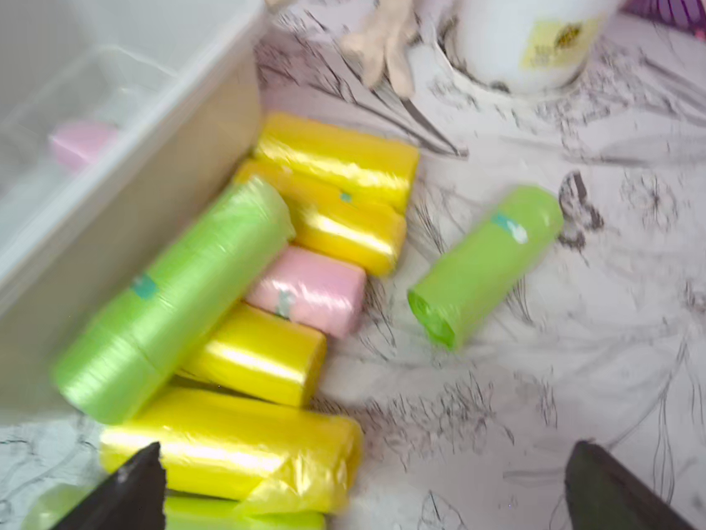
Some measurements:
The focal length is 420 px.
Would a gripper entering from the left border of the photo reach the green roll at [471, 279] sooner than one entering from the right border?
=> No.
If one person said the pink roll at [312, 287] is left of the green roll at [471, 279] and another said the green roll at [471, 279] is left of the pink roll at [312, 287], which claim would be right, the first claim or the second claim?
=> The first claim.
